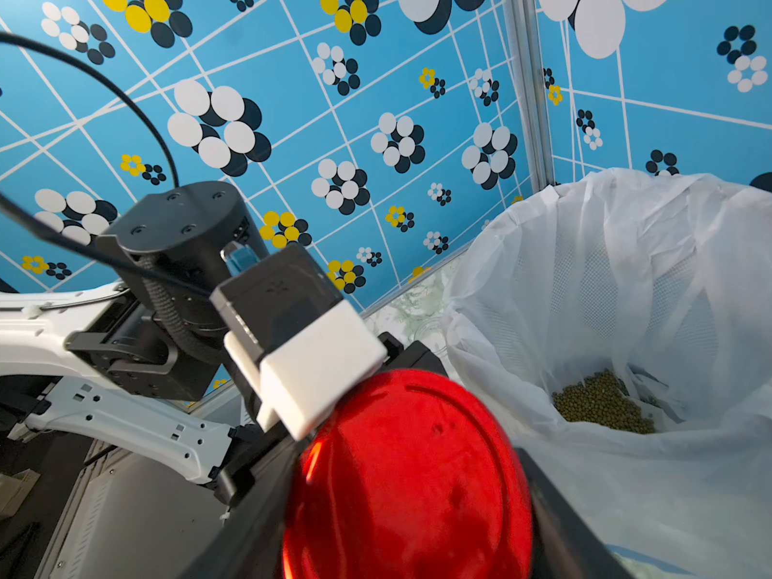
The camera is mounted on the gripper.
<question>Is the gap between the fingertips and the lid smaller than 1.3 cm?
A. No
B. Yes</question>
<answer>A. No</answer>
